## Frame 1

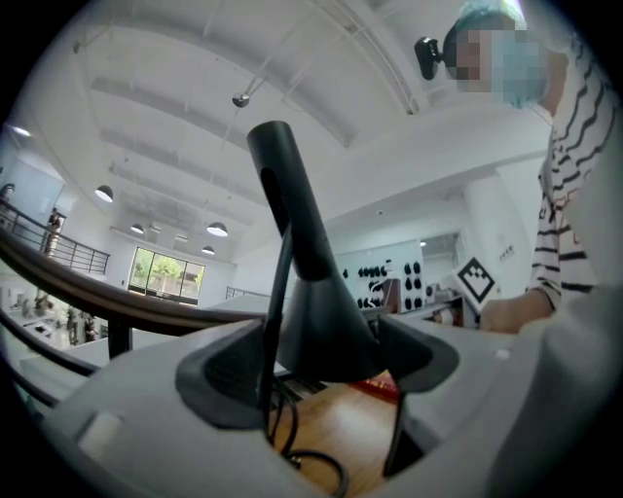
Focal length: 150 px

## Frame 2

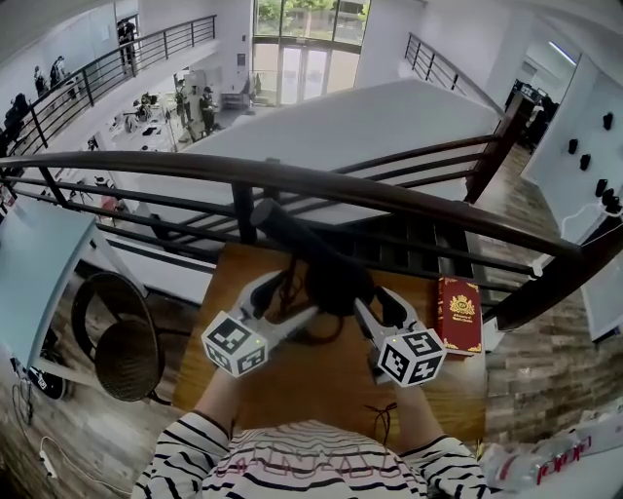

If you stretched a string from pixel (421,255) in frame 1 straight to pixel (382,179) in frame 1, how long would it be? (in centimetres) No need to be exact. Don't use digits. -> Two hundred centimetres
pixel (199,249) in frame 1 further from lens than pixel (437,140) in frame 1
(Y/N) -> Y
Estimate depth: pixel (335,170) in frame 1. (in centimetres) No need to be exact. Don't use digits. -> Two hundred fifty-three centimetres
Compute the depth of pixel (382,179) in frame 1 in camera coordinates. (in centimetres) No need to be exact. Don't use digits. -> One hundred seventy-three centimetres
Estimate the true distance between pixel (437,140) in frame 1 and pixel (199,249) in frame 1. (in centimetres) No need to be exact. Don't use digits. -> Seven hundred sixty-two centimetres
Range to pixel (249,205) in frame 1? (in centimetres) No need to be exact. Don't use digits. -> Four hundred sixteen centimetres
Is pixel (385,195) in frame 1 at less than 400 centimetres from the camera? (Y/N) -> Y
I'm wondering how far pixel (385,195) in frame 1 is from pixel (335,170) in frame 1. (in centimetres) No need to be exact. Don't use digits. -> One hundred twenty-nine centimetres
